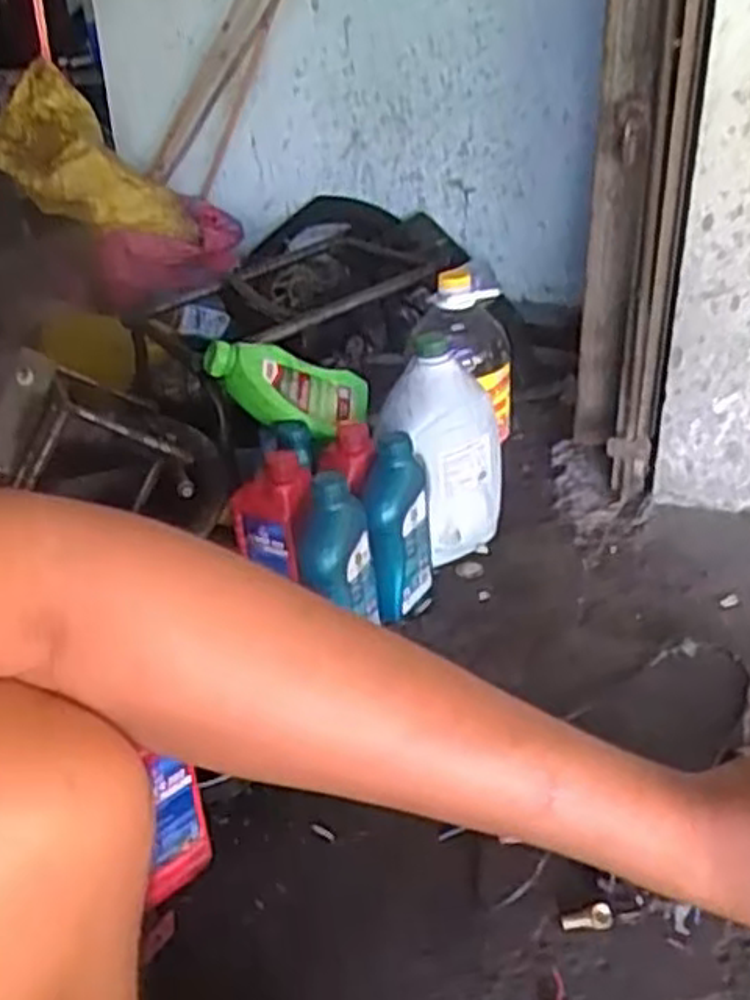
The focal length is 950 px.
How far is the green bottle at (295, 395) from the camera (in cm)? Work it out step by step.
Endpoints: (202, 362), (368, 420)
True size ≈ 23.6 cm
Size in pixels = √((368 - 202)² + (420 - 362)²) = 176 px
Depth = focal length × true size / size in pixels = 950 × 23.6 / 176 = 127.4 cm
